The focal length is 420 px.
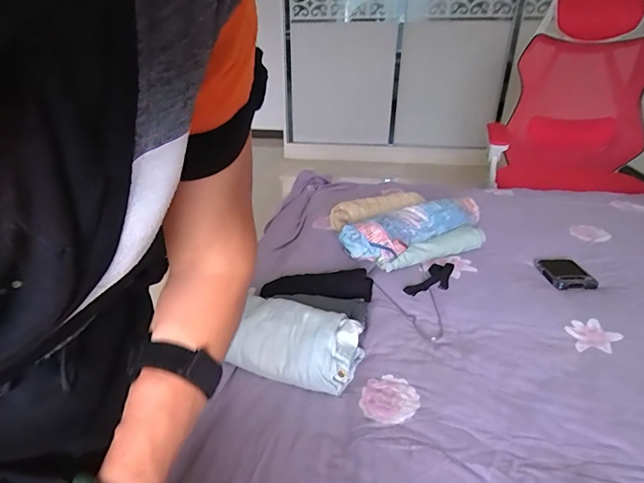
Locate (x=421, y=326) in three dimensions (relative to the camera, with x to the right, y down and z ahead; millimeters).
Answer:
(166, 143, 715)

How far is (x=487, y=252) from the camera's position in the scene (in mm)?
919

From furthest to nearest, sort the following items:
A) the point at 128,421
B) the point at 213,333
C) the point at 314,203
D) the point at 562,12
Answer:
the point at 562,12 > the point at 314,203 > the point at 213,333 > the point at 128,421

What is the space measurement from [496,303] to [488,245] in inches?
10.46

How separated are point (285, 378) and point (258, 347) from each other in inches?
2.35

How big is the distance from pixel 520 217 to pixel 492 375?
0.598m

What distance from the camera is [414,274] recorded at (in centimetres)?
86.5

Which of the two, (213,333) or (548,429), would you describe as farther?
(548,429)

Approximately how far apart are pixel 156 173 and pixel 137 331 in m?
0.372

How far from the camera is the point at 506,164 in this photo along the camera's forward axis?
178.6cm

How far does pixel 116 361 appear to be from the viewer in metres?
0.476

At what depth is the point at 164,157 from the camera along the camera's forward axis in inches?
8.03

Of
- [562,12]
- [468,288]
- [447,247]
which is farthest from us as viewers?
[562,12]

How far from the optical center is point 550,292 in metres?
0.802

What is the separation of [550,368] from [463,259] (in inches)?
12.16

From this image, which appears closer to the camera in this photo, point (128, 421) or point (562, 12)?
point (128, 421)

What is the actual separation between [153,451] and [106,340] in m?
0.230

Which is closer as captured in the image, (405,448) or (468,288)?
(405,448)

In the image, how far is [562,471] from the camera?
19.11 inches

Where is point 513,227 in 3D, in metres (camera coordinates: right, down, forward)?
(0.466, -0.035, 1.055)

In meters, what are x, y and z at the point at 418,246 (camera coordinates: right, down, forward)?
(0.201, 0.010, 0.892)

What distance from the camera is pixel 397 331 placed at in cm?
70.9

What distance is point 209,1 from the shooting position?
0.182m
